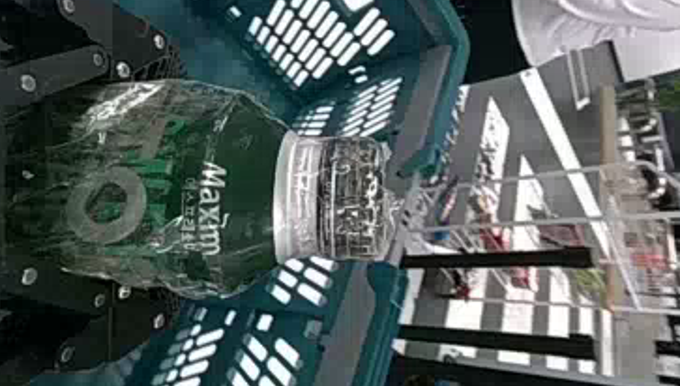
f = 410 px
<question>Estimate the distance between the camera and pixel 353,351.</question>
<answer>The distance from the camera to pixel 353,351 is 24.7 cm.</answer>
<question>I'd like to know which is nearer the camera: pixel 465,285 or pixel 394,289.</question>
<answer>Between pixel 465,285 and pixel 394,289, the one more in the foreground is pixel 394,289.</answer>
<question>How far does the camera sit from pixel 340,113?</question>
<answer>The distance from the camera to pixel 340,113 is 45.2 cm.</answer>
<question>How far does pixel 474,40 lie from the point of view of this shot?</question>
<answer>Looking through the camera, pixel 474,40 is about 131.9 cm away.</answer>
<question>Which one is more in the foreground, pixel 251,25 or pixel 568,113?</question>
<answer>The nearer to the camera, of pixel 251,25 and pixel 568,113, is pixel 251,25.</answer>
